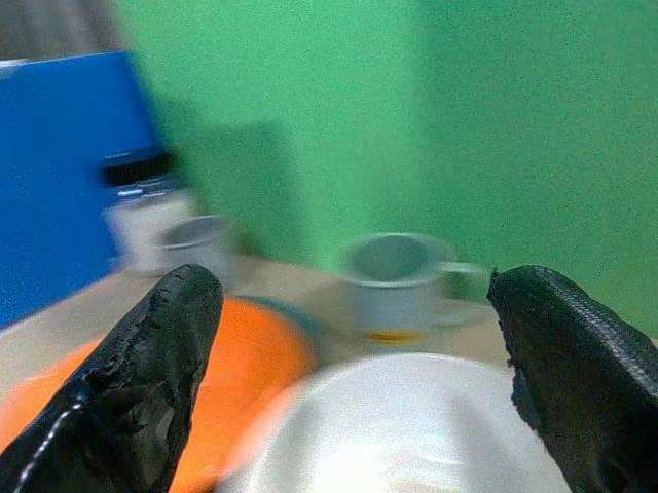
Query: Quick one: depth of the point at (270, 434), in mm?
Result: About 230 mm.
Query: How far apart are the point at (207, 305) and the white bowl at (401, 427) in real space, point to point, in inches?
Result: About 8.1 in.
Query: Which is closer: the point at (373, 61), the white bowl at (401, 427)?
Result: The white bowl at (401, 427).
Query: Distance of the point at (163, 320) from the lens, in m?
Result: About 0.075 m.
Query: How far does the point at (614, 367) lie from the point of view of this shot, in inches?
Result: About 2.5 in.
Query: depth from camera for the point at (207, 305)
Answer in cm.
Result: About 9.1 cm.
